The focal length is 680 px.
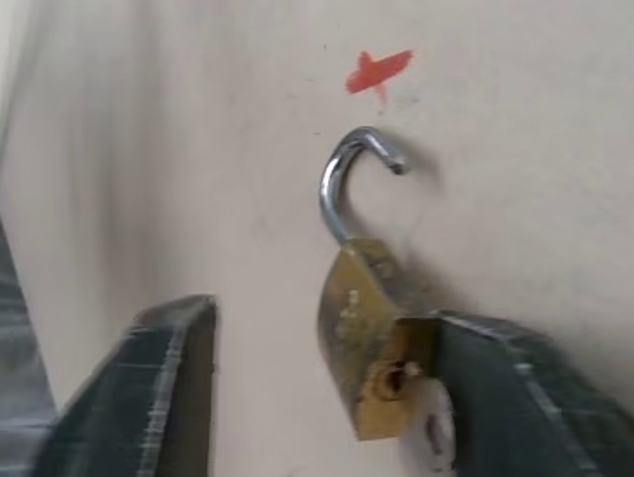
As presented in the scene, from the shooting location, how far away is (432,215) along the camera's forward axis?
0.114 m

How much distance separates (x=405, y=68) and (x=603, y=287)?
0.177 feet

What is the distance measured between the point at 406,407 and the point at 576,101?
0.051 metres

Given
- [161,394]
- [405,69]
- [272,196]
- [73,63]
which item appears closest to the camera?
[161,394]

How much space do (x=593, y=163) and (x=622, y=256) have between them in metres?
0.014

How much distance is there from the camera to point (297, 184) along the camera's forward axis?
143 millimetres

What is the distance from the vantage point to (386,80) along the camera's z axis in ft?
0.415

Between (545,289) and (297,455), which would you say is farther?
(297,455)

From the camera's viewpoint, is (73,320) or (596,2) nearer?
(596,2)

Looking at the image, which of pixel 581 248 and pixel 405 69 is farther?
pixel 405 69

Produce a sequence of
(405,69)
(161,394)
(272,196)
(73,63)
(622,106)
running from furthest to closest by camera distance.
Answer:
(73,63) > (272,196) > (405,69) > (622,106) > (161,394)

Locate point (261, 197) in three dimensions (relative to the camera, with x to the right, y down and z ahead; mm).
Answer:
(-12, -9, 152)

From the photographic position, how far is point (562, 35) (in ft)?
0.329

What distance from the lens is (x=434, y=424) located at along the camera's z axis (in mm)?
103

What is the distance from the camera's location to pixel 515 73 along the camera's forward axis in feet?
0.347

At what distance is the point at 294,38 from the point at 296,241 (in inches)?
1.75

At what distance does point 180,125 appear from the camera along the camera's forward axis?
7.30 inches

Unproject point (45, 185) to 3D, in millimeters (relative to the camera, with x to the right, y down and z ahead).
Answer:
(-108, -21, 266)

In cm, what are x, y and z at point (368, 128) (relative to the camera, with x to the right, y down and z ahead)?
(0.9, -1.9, 12.5)

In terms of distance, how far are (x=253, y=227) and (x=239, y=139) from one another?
0.91 inches

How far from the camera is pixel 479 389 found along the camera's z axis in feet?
0.290

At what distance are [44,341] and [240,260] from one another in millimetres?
133

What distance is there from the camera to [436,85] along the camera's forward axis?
0.117 metres
